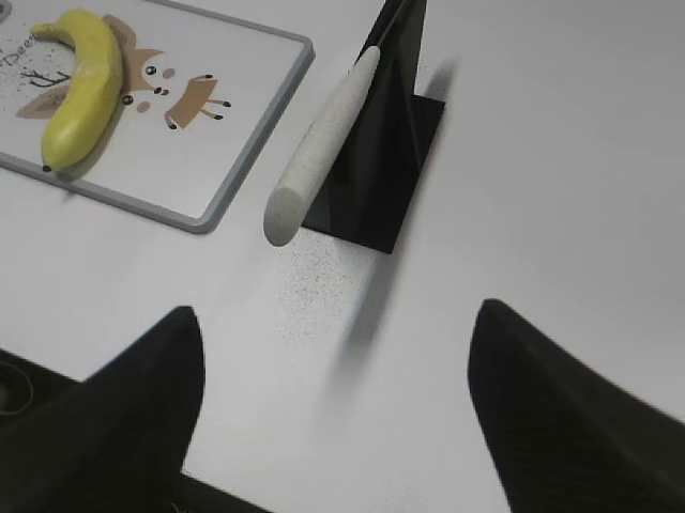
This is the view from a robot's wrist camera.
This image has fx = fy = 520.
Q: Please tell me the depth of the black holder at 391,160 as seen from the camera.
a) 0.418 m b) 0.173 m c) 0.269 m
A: a
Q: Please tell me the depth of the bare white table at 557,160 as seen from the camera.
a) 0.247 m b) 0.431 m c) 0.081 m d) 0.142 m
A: b
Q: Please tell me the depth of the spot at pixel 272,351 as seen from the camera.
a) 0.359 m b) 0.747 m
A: a
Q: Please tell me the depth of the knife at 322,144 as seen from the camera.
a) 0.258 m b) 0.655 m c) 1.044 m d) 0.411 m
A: a
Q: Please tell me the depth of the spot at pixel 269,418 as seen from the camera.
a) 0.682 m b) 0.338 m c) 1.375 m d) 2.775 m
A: b
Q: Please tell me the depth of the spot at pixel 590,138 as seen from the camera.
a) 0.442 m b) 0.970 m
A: a
